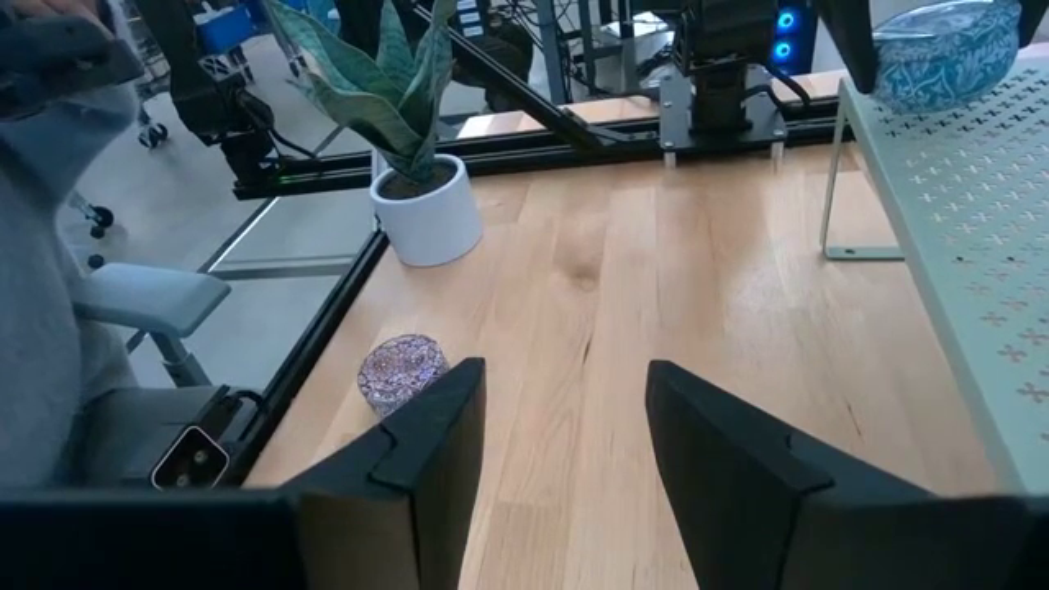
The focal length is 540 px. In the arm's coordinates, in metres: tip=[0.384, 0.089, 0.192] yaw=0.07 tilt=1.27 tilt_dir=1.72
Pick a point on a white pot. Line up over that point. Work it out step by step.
White pot: at (426, 213)
Where the gripper would land: below the picture
Offset right in the picture ≈ -0.133 m
Offset up in the picture ≈ 0.354 m
Picture right, in the arm's axes = (cos(yaw), sin(yaw)) = (cos(0.07), sin(0.07)) = (0.998, 0.070)
Picture up, in the arm's axes = (-sin(yaw), cos(yaw)) = (-0.070, 0.998)
Move = offset right × picture right + offset up × picture up = -0.133 × (0.998, 0.070) + 0.354 × (-0.070, 0.998) = (-0.158, 0.344) m
Goal = tip + move = (0.384, 0.089) + (-0.158, 0.344) = (0.226, 0.433) m
Length of the move = √((-0.158)² + 0.344²) = 0.379 m
Lined up already (within 0.02 m)? 0.379 ≥ 0.02, so no
